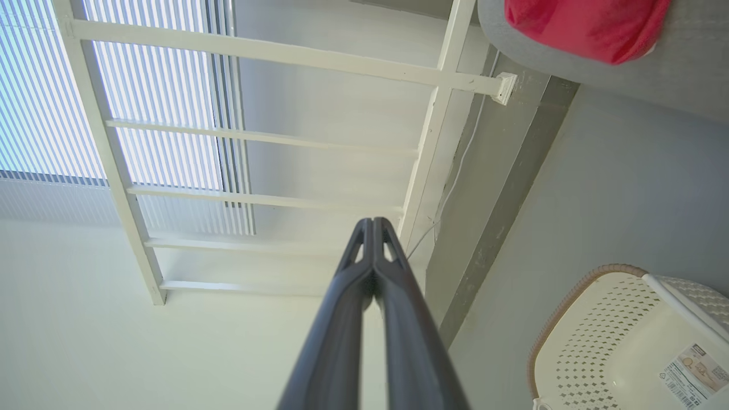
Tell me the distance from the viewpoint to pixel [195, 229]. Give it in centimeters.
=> 106.7
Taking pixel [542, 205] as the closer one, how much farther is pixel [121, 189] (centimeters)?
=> 13.9
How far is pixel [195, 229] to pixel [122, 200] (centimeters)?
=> 29.8
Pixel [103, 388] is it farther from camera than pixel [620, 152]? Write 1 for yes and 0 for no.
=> 1
